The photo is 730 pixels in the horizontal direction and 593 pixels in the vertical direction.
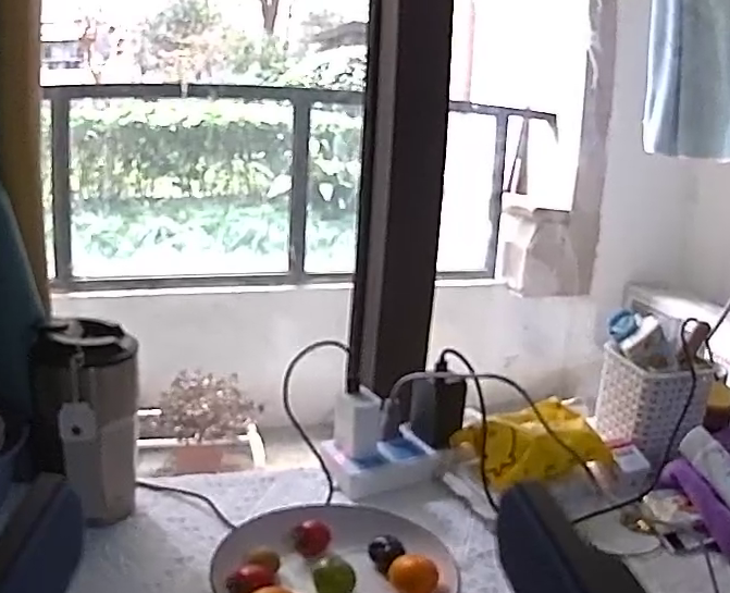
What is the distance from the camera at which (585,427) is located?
2.024 ft

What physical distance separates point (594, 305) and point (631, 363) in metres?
1.90

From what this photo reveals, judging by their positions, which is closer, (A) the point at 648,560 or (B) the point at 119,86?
(A) the point at 648,560

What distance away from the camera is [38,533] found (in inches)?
3.69

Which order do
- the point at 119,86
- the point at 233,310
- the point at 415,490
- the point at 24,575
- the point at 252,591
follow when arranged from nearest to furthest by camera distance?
the point at 24,575, the point at 252,591, the point at 415,490, the point at 119,86, the point at 233,310

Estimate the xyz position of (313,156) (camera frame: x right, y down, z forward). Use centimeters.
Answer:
(-15.6, -44.2, 206.8)

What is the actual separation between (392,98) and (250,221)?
58.60 inches

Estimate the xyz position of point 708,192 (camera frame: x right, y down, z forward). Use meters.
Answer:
(1.255, -0.380, 2.176)

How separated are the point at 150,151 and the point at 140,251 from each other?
0.32 meters

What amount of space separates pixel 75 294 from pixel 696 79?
1.91m

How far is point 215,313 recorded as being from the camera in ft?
6.50

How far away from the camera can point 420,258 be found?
691mm

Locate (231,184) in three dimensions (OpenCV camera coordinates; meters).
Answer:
(-0.409, -0.349, 2.017)

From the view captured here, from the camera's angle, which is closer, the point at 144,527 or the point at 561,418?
the point at 144,527

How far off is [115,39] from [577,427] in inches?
62.72

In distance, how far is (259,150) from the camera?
6.589ft

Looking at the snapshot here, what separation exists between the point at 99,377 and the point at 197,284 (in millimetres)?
1567

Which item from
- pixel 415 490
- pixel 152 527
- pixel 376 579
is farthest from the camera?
pixel 415 490

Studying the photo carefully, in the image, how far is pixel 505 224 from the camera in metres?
2.40

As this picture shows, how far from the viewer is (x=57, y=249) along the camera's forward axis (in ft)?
6.14

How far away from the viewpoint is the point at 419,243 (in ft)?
2.25

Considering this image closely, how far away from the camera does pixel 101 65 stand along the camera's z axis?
1.70m

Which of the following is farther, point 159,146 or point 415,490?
point 159,146
